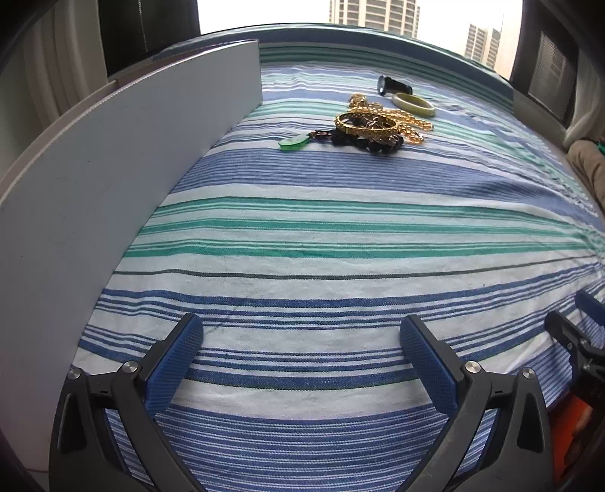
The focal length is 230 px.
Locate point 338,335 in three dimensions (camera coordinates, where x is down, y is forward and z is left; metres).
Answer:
(0.042, 0.110, -0.019)

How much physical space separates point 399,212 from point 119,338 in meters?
0.207

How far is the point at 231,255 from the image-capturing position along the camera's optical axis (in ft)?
0.449

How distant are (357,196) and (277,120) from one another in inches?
5.97

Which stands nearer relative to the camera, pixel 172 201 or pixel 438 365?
pixel 438 365

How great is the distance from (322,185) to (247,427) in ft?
0.540

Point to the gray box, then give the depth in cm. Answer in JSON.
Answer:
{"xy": [114, 182], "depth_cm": 11.2}

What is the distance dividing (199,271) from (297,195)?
0.283ft

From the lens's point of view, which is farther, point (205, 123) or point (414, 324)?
point (205, 123)

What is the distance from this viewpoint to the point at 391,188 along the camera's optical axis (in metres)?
0.174

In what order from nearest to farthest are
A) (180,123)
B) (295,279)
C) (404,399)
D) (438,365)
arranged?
(438,365) → (404,399) → (295,279) → (180,123)

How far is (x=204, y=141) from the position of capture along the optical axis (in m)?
0.198

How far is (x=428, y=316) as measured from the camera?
0.113m

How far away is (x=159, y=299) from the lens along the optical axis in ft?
0.390

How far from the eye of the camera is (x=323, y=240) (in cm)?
14.3

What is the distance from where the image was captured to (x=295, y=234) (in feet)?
0.478

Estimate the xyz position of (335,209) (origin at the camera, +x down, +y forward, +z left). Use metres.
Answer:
(-0.029, 0.159, -0.025)

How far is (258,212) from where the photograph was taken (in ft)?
0.513
